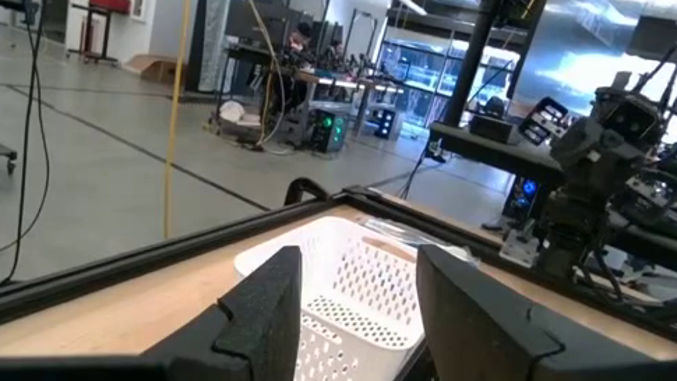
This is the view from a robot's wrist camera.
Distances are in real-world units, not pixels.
A straight line from point 31,173 to point 606,20 would be 2.94 m long.
distance from point 602,116 to point 3,88 is roughly 4.76 m
Along the optical axis, point 236,141 is offset behind point 606,20 by 3.09 m.
Of point 31,173 and point 94,73, nearest the camera position is point 31,173.
Seen from the camera, point 496,243 lies at a depth of 0.78 m.
The Euclidean distance from point 496,243 to point 236,141 measures 4.07 m.
